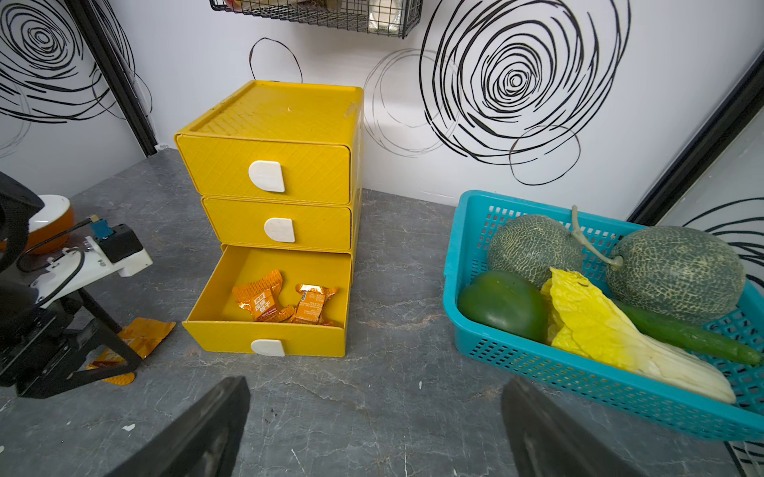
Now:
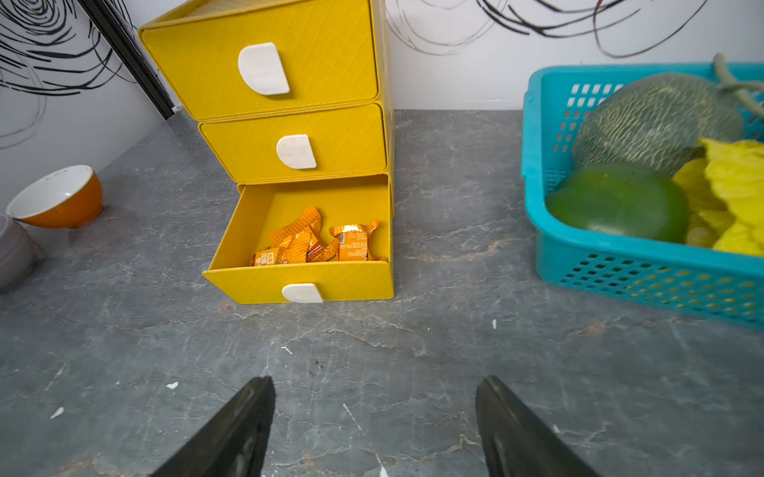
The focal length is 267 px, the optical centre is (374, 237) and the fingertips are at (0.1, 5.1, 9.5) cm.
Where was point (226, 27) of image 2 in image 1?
[245, 145]
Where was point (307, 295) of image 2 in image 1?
[272, 349]
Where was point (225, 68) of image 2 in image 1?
[237, 168]
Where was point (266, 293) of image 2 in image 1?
[234, 344]
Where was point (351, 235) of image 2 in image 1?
[312, 295]
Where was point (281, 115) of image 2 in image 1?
[273, 202]
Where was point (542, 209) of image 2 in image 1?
[452, 302]
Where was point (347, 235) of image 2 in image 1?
[308, 294]
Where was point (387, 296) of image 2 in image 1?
[339, 355]
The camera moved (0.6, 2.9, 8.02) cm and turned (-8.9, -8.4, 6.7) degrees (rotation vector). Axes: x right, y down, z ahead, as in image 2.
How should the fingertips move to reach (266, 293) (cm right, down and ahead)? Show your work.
Same point in image 1: (234, 344)
Lens distortion: small, but non-square pixels can throw off triangulation
Depth: about 28.6 cm
Right of the camera: about -11.6 cm
Down from the camera: about 5.6 cm
Offset = (right, down, depth) - fingertips = (-11.6, 5.6, 28.6) - (0.1, 5.1, 9.5) = (-11.7, 0.5, 19.1) cm
Between the fingers? no
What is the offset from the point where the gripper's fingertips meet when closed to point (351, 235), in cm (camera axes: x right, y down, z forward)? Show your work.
Same point in image 1: (312, 295)
Lens distortion: small, but non-square pixels can throw off triangulation
Depth: about 31.8 cm
Right of the camera = (x - centre x) * depth / focal length = (351 - 374) * 31.8 / 267 = -2.7 cm
Down from the camera = (y - centre y) * depth / focal length = (235 - 237) * 31.8 / 267 = -0.2 cm
Offset = (right, down, depth) - fingertips = (-2.7, -0.2, 31.8) - (0.1, 5.1, 9.5) = (-2.8, -5.3, 22.3) cm
Between the fingers? no
